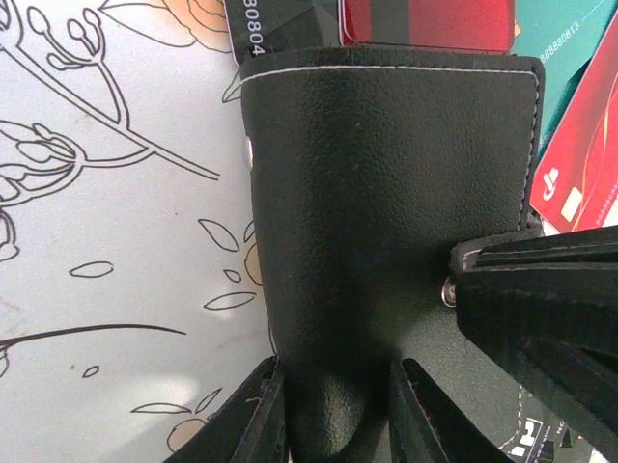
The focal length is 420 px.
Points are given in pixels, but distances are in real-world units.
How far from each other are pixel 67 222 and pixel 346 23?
0.225ft

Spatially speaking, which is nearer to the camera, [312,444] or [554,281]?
[554,281]

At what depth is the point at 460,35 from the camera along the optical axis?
10.3cm

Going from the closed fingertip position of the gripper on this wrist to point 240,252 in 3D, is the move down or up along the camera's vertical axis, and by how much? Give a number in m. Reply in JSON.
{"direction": "up", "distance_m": 0.030}

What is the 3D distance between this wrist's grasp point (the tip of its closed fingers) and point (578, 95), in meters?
0.119

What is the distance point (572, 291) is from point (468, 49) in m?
0.074

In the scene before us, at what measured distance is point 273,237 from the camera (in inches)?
3.08

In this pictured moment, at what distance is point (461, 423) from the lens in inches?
2.46

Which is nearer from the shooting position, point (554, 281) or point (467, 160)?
point (554, 281)

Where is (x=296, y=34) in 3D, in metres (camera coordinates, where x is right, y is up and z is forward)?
(-0.002, 0.041, 0.087)

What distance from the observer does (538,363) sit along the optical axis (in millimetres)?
71

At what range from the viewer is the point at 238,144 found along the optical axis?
0.087 meters

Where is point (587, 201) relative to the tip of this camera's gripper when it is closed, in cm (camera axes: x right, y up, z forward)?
(9.5, 4.5, 5.2)

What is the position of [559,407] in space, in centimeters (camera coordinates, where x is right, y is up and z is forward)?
(4.3, -3.1, 7.0)

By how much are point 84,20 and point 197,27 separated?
0.019 m

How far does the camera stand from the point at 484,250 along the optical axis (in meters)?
0.088

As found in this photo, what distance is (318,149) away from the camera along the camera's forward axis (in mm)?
72

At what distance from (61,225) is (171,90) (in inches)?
1.23

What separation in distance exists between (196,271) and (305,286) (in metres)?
0.024

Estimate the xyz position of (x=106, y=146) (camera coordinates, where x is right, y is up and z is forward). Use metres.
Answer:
(-0.036, 0.015, 0.076)

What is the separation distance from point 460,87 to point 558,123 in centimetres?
6.9

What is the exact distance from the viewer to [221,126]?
85 mm

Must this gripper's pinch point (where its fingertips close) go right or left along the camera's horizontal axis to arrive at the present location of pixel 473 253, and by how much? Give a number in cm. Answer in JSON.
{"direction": "right", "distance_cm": 2.9}

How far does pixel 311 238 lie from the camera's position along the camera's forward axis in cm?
7.6
